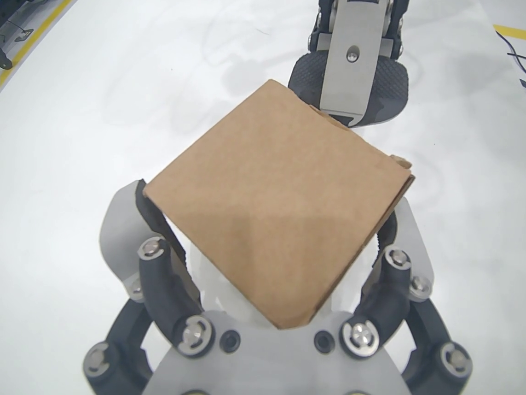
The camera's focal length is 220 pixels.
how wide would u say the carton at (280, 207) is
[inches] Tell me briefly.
Somewhere near 3.3in.
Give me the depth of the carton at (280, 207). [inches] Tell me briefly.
Around 3.3in.
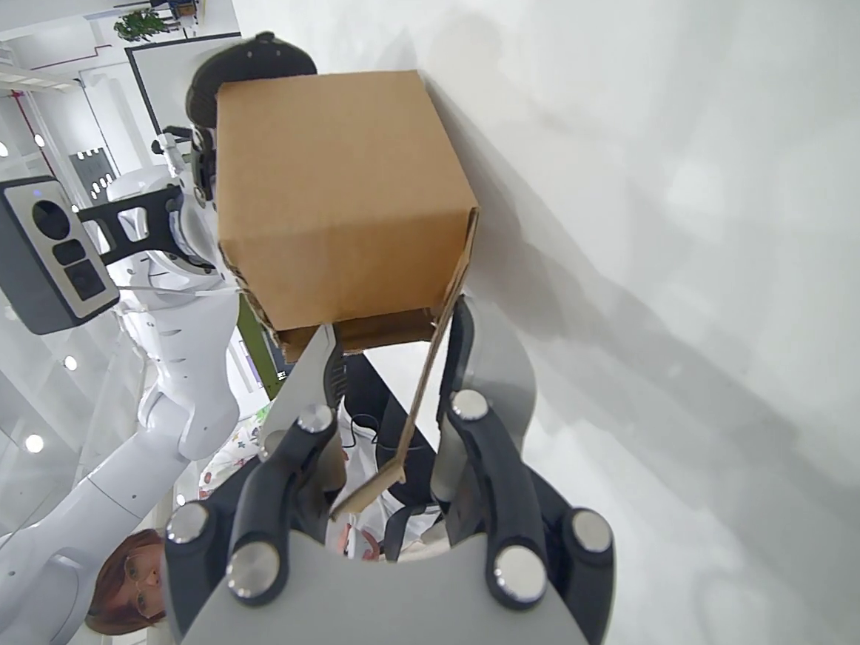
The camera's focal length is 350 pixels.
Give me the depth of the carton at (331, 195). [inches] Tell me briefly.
Around 4.1in.
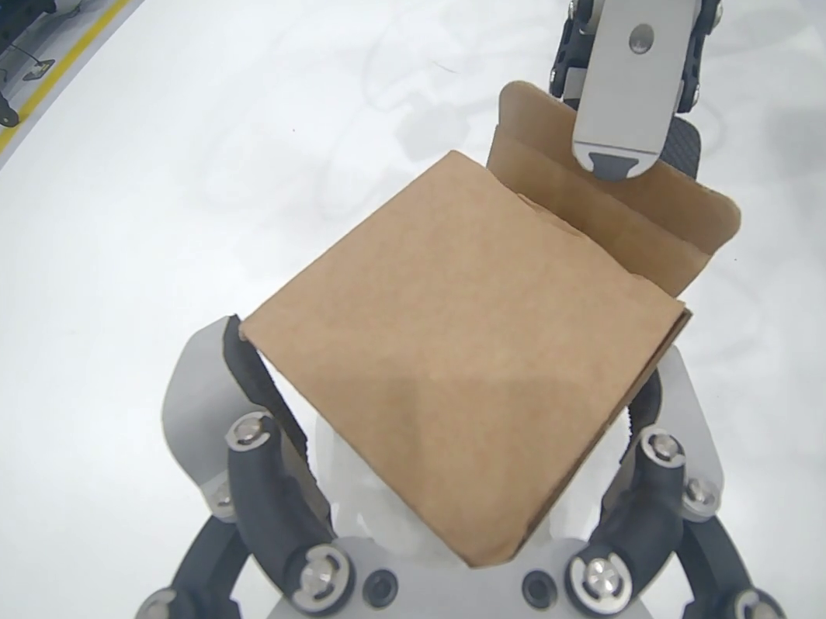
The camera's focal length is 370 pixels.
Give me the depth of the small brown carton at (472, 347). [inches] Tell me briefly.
Around 3.5in.
